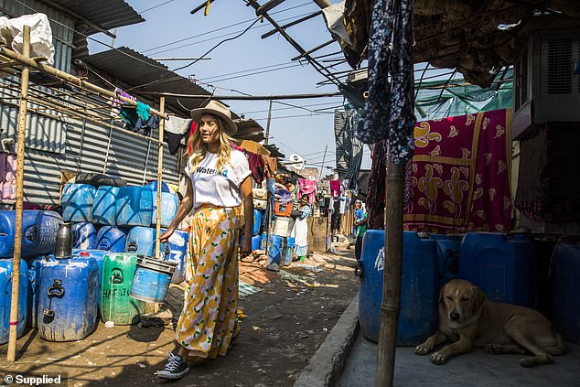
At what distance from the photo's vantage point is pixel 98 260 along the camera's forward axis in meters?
4.90

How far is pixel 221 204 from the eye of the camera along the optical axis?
135 inches

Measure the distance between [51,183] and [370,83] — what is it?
7480 mm

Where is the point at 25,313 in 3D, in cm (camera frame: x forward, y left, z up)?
(404, 278, -126)

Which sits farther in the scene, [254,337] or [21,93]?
[254,337]

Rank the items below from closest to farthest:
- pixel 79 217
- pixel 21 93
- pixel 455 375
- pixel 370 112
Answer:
pixel 370 112, pixel 455 375, pixel 21 93, pixel 79 217

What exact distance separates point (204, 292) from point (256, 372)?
88 centimetres

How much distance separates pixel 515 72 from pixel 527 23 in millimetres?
789

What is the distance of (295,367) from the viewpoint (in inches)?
144

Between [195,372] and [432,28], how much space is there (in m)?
3.75

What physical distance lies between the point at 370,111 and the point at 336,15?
2390 mm

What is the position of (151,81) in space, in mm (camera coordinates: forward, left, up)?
(9258, 3339, 2689)

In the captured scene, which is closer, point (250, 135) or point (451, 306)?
point (451, 306)

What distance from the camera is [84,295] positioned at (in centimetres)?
419

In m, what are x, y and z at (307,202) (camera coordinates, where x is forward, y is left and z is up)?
(16.20, -0.75, -0.39)

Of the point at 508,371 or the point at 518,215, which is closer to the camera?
the point at 508,371

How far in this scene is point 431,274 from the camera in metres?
3.15

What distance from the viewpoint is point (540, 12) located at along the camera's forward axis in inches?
141

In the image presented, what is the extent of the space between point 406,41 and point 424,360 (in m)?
2.28

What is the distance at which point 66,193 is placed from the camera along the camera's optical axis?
24.0 feet

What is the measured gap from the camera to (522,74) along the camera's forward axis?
4066 mm

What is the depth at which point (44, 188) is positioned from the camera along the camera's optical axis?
7.39 meters

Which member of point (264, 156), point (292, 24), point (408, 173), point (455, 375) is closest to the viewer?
point (455, 375)
